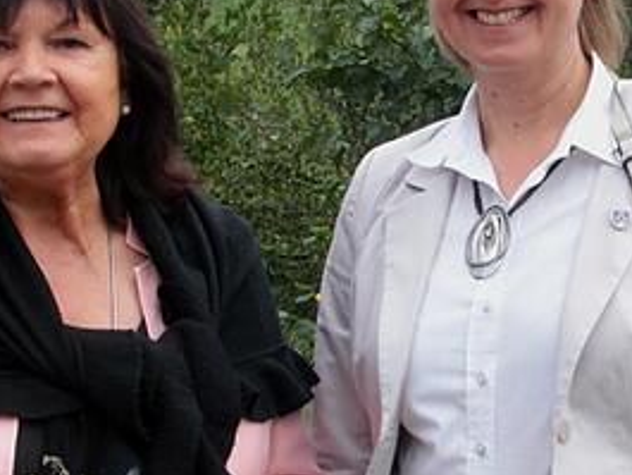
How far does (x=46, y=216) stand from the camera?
3422 mm

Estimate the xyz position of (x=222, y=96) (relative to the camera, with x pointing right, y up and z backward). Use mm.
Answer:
(-346, 522, -8410)

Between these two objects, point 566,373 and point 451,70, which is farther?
point 451,70

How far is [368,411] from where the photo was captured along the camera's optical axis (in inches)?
136

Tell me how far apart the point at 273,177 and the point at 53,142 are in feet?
16.5

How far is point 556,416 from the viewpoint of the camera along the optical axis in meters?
3.13

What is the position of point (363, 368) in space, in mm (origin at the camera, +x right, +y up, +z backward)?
(73, -200, -3439)

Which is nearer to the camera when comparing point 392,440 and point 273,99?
point 392,440

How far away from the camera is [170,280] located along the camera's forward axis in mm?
3418

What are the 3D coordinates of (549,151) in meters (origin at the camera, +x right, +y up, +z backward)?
(0.34, 0.13, -3.34)

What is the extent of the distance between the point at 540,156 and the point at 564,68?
0.13 m

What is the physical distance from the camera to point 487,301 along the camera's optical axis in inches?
127

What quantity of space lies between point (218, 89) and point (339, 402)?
16.2 feet

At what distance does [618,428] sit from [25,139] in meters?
0.94

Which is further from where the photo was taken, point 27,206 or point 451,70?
point 451,70

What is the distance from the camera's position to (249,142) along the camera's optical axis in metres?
8.36

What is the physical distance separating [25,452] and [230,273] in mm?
508

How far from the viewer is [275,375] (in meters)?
3.51

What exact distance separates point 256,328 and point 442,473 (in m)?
0.45

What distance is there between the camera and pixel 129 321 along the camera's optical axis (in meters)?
3.39

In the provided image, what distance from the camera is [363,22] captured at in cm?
762
